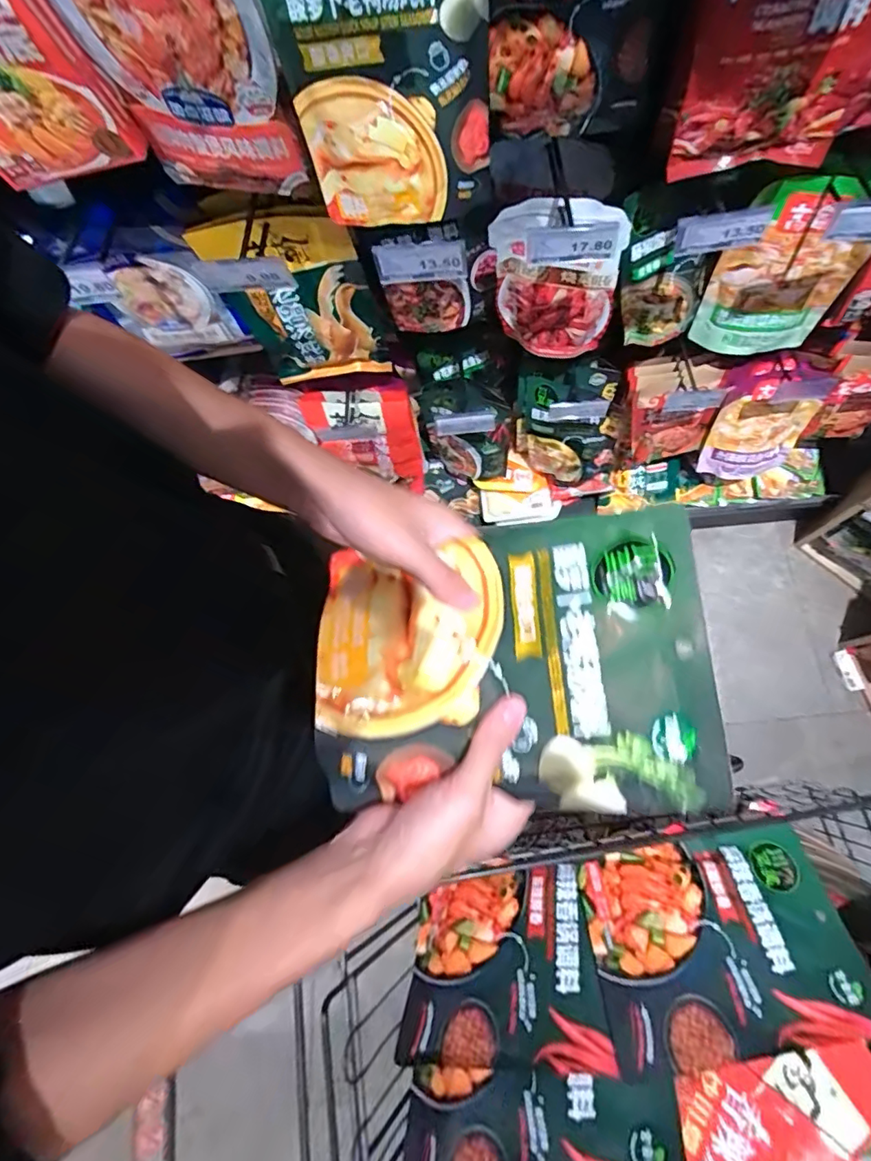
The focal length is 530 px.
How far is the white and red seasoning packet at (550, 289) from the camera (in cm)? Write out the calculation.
Opposite edges: (559, 199), (559, 360)
Actual size ~ 22.7 cm
Size in pixels = 360 - 199 = 161 px
Distance = focal length * actual size / size in pixels = 530 * 22.7 / 161 = 74.7 cm
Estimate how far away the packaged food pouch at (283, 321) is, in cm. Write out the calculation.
Opposite edges: (185, 233), (390, 372)
Actual size ~ 35.7 cm
Size in pixels = sqrt((390 - 185)**2 + (372 - 233)**2) = 248 px
Distance = focal length * actual size / size in pixels = 530 * 35.7 / 248 = 76.3 cm
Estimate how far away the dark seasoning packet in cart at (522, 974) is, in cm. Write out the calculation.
Opposite edges: (395, 1052), (616, 1053)
Actual size ~ 20.9 cm
Size in pixels = sqrt((616 - 395)**2 + (1053 - 1052)**2) = 221 px
Distance = focal length * actual size / size in pixels = 530 * 20.9 / 221 = 50.1 cm
